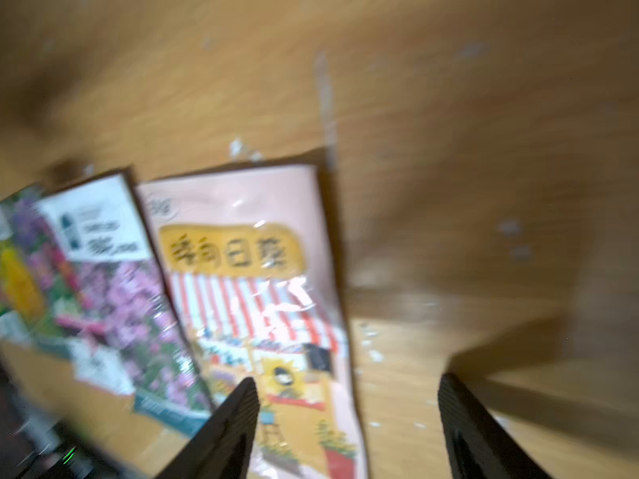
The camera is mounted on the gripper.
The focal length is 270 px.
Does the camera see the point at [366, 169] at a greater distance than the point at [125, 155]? no
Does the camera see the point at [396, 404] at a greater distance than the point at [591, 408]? yes
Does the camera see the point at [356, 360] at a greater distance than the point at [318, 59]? yes
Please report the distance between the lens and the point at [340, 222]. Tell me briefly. 9.4 cm or so.
